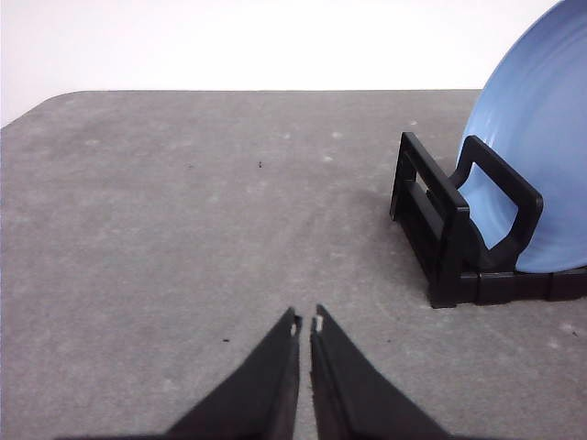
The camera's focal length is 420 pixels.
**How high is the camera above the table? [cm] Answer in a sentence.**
The camera is 20.4cm above the table.

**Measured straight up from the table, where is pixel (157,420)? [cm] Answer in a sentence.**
Pixel (157,420) is 0.0cm above the table.

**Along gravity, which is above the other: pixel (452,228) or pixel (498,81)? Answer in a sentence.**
Of pixel (452,228) and pixel (498,81), pixel (498,81) is higher.

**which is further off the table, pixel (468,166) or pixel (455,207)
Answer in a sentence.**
The one that's higher is pixel (455,207).

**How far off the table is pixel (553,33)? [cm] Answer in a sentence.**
Pixel (553,33) is 15.0cm above the table.

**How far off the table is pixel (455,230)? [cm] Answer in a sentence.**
Measured up from the table, pixel (455,230) is at 5.9cm.

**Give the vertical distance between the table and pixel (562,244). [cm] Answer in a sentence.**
Relative to the table, the height of pixel (562,244) is 4.1cm.

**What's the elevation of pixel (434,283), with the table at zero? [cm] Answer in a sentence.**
Measured up from the table, pixel (434,283) is at 1.7cm.

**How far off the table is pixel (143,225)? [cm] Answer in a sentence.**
Measured up from the table, pixel (143,225) is at 0.0cm.

